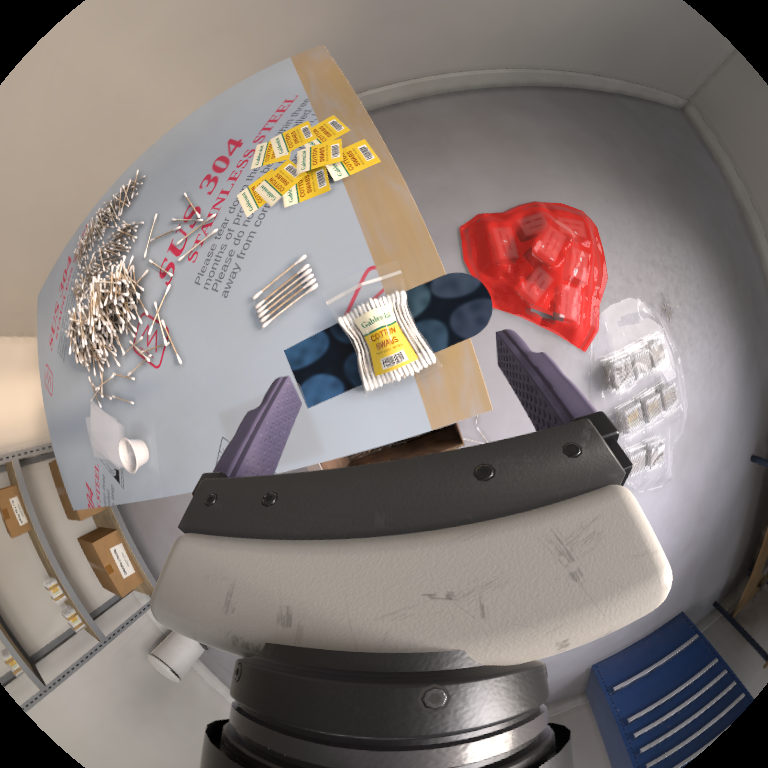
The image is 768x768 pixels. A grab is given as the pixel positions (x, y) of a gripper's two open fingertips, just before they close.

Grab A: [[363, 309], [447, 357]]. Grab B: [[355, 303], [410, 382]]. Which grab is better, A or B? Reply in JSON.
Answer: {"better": "B", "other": "finger_hits_object"}

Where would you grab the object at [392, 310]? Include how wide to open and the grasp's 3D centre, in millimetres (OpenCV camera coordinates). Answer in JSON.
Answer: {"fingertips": [[360, 300], [412, 382]], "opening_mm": 90, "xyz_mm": [2, -40, 267]}

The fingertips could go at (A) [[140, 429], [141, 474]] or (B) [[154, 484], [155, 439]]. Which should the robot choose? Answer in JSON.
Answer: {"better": "A", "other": "slips"}

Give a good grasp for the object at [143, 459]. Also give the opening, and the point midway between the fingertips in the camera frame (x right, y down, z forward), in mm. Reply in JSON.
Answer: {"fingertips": [[132, 428], [147, 475]], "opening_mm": 74, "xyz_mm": [-366, 101, 323]}

